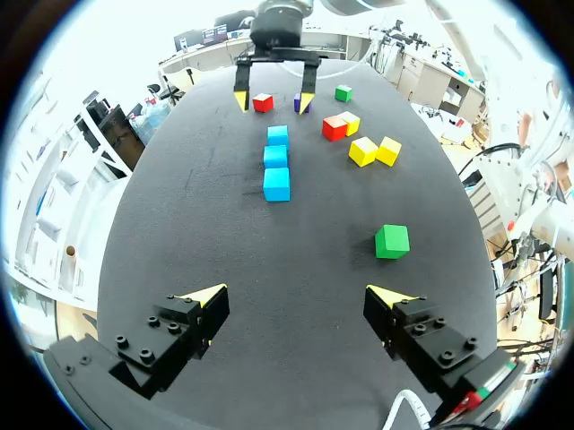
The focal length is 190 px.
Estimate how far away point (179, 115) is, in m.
0.381
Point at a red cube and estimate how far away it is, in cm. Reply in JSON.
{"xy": [334, 125], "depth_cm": 27.3}
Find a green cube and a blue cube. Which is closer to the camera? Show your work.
Green cube: pixel (391, 239), depth ~ 18.4 cm
Blue cube: pixel (275, 178), depth ~ 22.3 cm
Comparison: 18.4 < 22.3
Closer: green cube
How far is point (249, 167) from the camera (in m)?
0.272
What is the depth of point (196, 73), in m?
1.198
